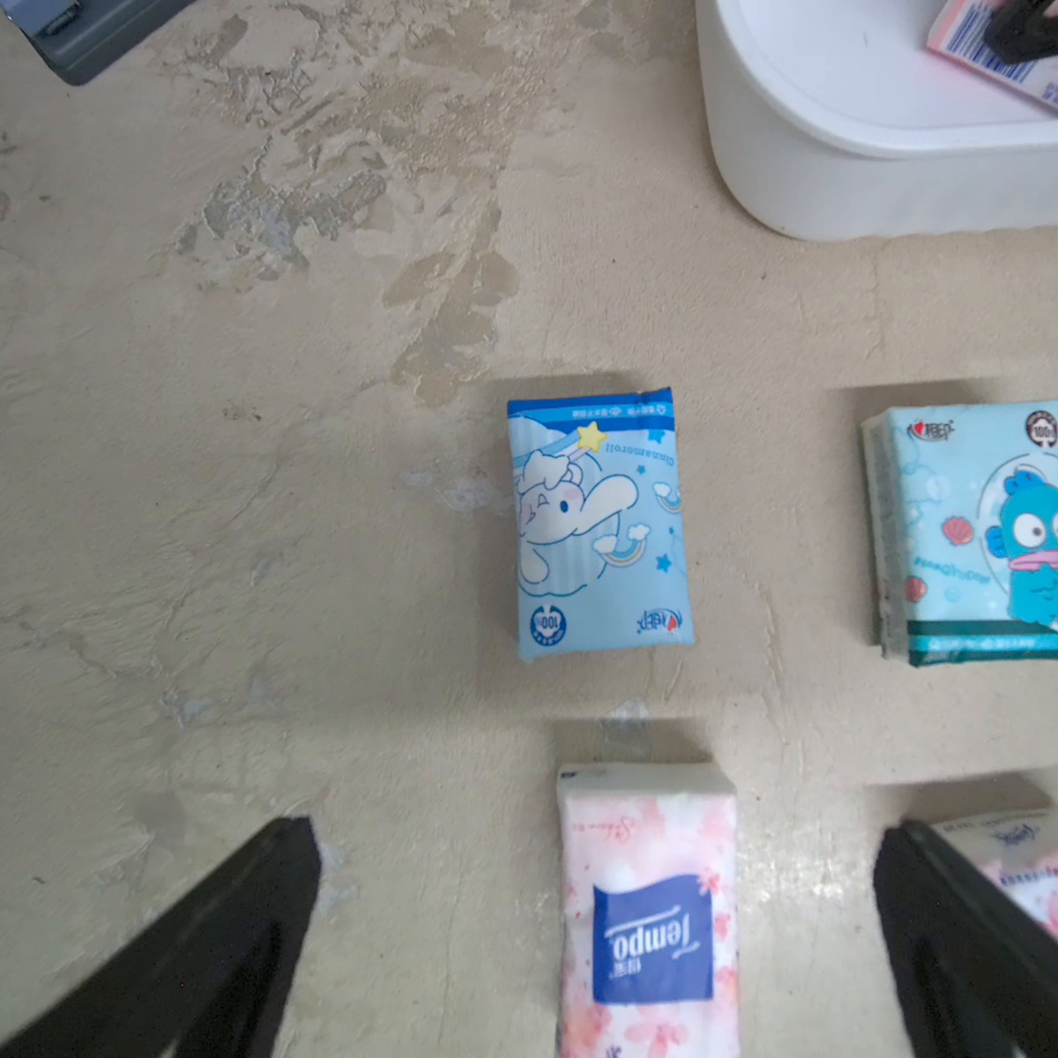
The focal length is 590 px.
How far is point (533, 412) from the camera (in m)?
0.18
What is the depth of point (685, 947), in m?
0.15
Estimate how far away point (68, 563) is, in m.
0.20
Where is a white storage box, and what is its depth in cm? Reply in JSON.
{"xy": [867, 137], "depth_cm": 15.0}
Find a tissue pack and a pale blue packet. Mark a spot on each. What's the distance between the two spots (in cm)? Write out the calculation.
Tissue pack: pixel (643, 817), depth: about 15.9 cm
Pale blue packet: pixel (602, 545), depth: about 16.9 cm
Offset across the image: about 6.9 cm
Depth offset = 16.9 - 15.9 = 1.0 cm
Total distance = sqrt(offset across the image^2 + depth offset^2) = sqrt(6.9^2 + 1.0^2) = 7.0 cm
